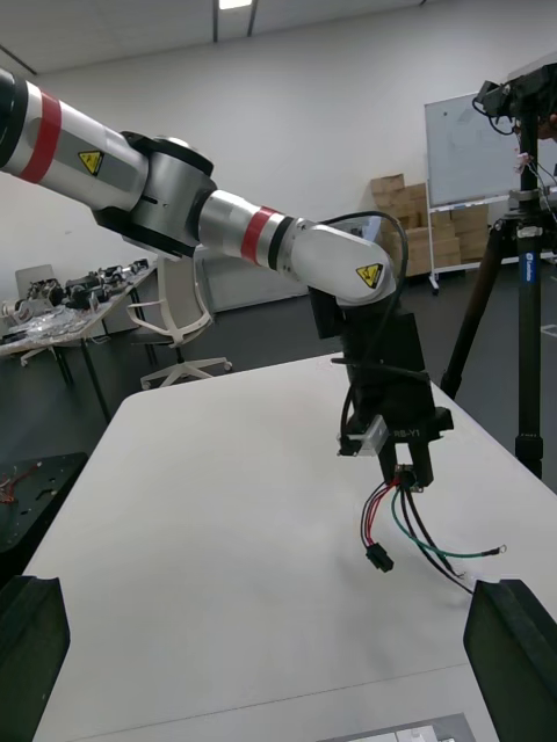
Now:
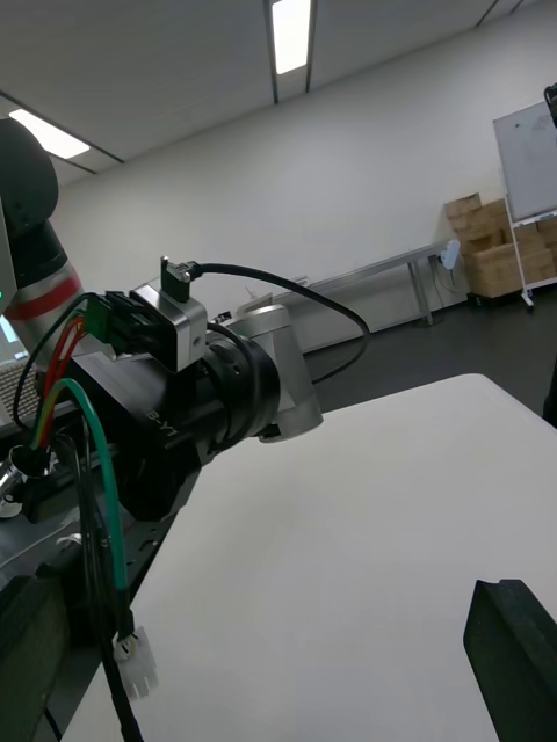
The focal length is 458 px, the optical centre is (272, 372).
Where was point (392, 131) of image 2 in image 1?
[330, 96]
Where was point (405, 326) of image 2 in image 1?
hidden
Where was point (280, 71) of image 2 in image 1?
[223, 6]
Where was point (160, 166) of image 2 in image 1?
[80, 87]
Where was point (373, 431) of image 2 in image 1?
[289, 391]
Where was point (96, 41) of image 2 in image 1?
out of view
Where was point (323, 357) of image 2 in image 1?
[239, 317]
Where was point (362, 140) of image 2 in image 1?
[299, 100]
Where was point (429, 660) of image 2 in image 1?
[333, 594]
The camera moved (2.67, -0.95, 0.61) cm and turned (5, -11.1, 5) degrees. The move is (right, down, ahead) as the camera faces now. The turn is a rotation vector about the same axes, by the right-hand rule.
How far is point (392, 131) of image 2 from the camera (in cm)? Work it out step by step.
Same point in image 1: (330, 96)
Lens distortion: small
Without the rotation = (330, 96) rotated by (-5, 11.1, -5) degrees = (395, 131)
Disparity in x = 395 − 392 = 3 px, too small to triangulate
Depth by eye ≈ 471.0 cm
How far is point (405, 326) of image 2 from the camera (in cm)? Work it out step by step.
Same point in image 1: hidden, so can't triangulate
Depth by eye ≈ 511.4 cm
